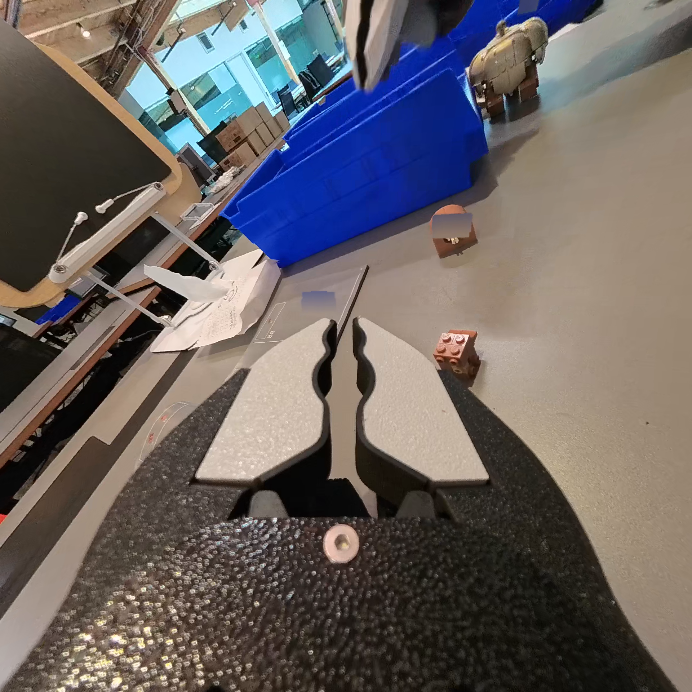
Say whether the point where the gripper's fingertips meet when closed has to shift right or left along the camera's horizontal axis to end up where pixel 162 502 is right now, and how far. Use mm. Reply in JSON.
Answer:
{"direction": "left", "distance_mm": 36}

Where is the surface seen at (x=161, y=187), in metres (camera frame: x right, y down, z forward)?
(-0.297, -0.256, 0.468)

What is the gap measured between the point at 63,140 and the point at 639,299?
665mm

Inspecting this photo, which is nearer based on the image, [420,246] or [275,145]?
[420,246]

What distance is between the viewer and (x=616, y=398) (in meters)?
0.130

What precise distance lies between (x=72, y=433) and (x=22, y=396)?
42.1cm

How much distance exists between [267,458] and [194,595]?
2.7cm

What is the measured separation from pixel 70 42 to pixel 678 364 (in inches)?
314.24

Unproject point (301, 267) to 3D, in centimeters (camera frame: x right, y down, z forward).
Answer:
(-5.9, -10.4, 38.9)

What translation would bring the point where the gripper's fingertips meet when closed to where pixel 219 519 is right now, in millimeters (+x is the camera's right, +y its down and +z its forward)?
(-23, 44, -87)

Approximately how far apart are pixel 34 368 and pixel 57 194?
2.255 m

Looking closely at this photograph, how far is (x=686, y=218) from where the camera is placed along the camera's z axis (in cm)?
16.3

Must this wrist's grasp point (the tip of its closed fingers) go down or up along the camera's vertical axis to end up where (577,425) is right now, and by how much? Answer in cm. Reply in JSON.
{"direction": "down", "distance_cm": 4.7}

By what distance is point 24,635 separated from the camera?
0.753ft

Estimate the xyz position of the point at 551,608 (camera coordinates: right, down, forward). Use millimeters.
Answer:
(30, 38, 42)

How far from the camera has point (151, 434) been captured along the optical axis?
238 millimetres

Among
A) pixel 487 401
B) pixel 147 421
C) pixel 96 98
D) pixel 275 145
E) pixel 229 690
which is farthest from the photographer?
pixel 275 145

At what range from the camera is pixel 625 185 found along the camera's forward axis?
199 mm

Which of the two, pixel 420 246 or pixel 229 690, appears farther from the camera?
pixel 420 246

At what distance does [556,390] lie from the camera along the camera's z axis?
0.471 feet

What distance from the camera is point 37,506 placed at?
35.8 centimetres

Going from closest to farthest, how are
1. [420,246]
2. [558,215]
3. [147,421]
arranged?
[558,215] → [420,246] → [147,421]

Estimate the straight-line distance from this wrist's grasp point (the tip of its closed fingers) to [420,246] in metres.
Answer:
0.177

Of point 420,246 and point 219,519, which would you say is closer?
point 219,519

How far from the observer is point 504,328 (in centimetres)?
18.0

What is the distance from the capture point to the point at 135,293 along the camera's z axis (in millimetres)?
1677

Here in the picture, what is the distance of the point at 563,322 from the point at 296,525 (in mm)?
178
